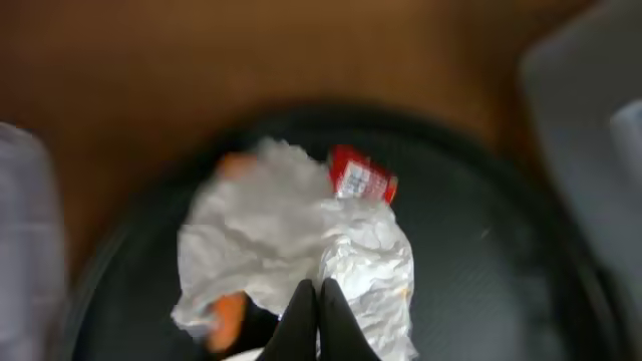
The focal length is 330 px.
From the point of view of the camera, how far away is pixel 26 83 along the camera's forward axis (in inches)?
8.76

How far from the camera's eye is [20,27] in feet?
0.748

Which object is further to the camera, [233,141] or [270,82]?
[270,82]

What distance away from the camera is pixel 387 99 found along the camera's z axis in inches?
9.56

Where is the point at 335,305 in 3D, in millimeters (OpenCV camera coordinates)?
(3, 29, 75)

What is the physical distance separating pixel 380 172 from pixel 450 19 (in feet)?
0.468

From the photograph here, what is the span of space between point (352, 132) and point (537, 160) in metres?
0.145

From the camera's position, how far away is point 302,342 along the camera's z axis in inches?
2.40

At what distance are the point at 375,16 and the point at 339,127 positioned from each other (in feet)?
0.324

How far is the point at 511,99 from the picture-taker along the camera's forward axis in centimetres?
25.1

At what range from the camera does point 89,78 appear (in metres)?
0.227

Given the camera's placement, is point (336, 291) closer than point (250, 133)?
Yes

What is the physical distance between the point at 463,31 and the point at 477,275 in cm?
18.7

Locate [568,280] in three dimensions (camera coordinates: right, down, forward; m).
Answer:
(0.173, 0.070, 0.227)

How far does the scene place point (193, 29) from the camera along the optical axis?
0.238 meters

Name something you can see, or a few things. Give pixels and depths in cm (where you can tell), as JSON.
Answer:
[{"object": "crumpled white napkin", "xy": [300, 236]}, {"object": "red packet", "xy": [362, 181], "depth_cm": 21.8}, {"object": "round black tray", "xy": [482, 262], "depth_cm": 22.7}, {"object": "orange-brown food stick", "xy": [230, 316], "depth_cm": 18.9}]

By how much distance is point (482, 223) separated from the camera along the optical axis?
231mm

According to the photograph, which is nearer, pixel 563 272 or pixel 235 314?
pixel 235 314
